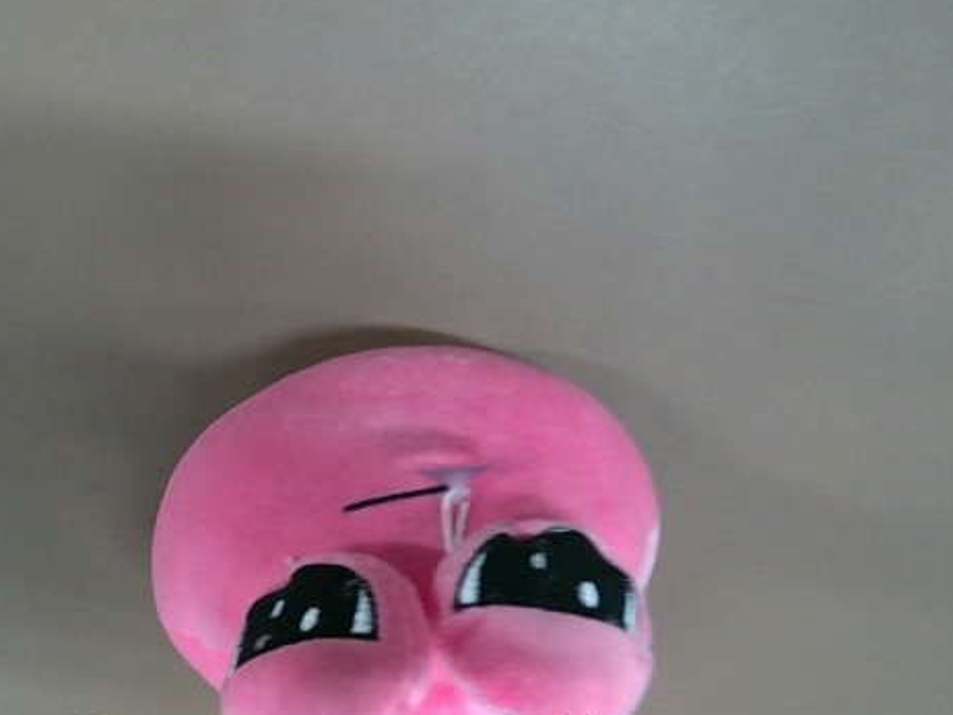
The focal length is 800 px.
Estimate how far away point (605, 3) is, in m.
0.291
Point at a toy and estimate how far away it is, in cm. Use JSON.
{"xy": [409, 540], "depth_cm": 22.8}
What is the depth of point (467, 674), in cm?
19.5
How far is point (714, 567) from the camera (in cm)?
38.7
